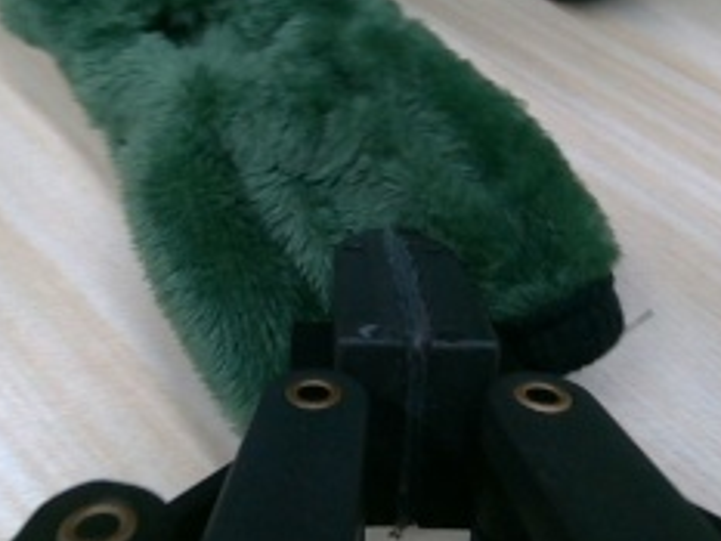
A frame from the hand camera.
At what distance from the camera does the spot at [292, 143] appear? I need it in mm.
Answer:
approx. 94 mm
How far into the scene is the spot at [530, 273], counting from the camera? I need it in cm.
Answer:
approx. 9.3 cm
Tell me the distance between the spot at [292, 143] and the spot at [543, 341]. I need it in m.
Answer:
approx. 0.044 m
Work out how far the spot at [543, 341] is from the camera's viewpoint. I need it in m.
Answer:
approx. 0.094 m
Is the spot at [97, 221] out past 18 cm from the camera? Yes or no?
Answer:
no
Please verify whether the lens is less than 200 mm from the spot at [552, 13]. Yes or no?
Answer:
yes
